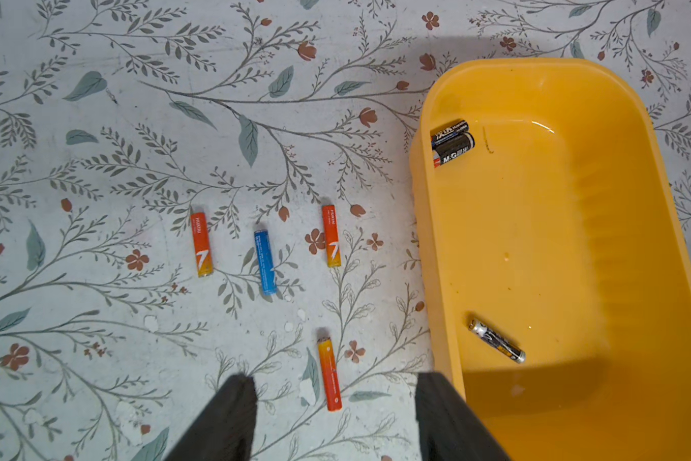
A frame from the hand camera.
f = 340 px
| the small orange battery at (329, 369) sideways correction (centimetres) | left 1 |
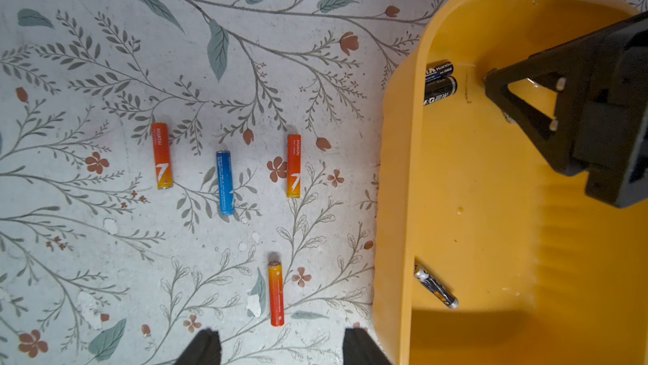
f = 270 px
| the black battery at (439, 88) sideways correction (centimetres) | right 11 |
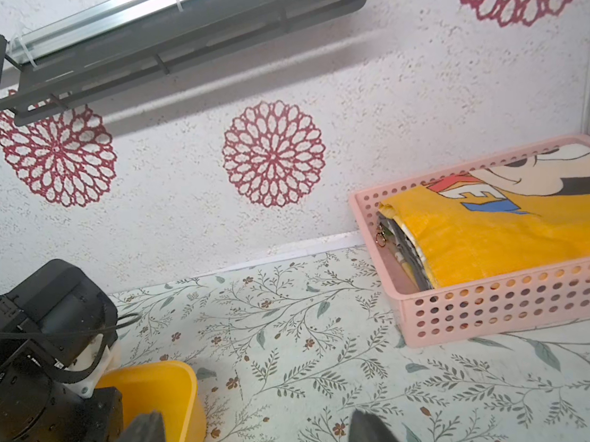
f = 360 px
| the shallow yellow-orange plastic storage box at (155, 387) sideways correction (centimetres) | left 12 |
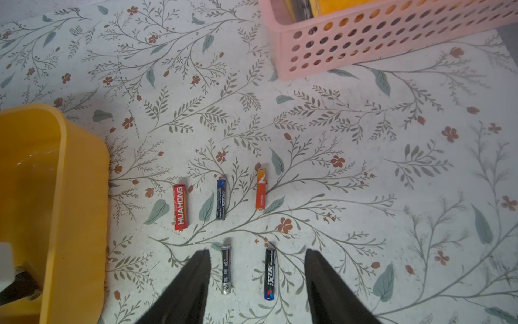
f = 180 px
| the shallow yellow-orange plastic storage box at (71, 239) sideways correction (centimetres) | left 17 |
